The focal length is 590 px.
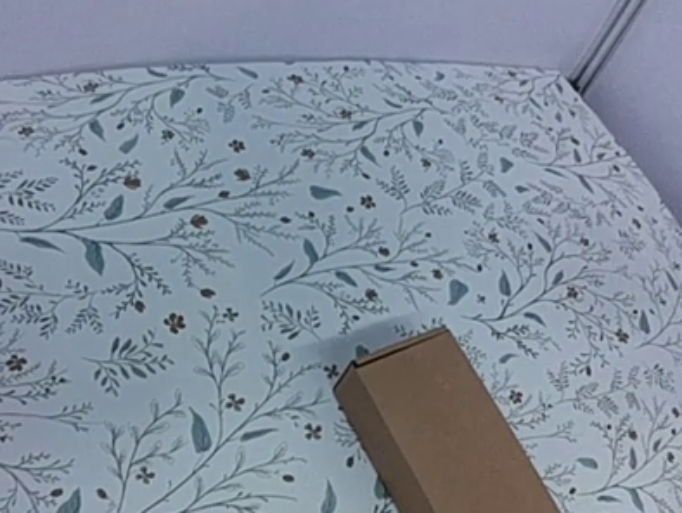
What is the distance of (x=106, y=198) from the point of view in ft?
1.62

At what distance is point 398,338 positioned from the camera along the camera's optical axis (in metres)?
0.50

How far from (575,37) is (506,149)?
0.32 metres

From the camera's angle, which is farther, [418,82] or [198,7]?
[418,82]

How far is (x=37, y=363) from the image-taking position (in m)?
0.39

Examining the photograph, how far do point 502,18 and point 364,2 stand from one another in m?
0.23

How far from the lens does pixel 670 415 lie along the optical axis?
1.810ft

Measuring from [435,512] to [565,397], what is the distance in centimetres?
21.9

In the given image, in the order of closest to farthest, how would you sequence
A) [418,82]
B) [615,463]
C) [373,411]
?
1. [373,411]
2. [615,463]
3. [418,82]

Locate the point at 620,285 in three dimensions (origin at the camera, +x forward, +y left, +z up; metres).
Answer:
(0.644, -0.330, -0.032)

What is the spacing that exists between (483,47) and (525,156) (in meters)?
0.20

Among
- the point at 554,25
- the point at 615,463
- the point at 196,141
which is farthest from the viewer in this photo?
the point at 554,25

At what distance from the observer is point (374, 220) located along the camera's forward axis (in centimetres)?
57.6

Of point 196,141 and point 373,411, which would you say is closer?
point 373,411

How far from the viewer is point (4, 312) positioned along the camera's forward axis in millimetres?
402

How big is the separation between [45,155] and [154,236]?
0.14 m

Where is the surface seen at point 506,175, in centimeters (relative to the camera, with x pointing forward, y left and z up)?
(69.0, -20.0, 9.7)

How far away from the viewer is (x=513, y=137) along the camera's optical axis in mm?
747

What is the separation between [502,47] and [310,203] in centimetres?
46.7

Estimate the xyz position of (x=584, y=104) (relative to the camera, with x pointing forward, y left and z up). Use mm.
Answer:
(879, -394, 242)

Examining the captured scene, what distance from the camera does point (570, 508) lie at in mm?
454

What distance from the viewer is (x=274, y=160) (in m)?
0.58

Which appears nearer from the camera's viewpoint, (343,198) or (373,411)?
(373,411)
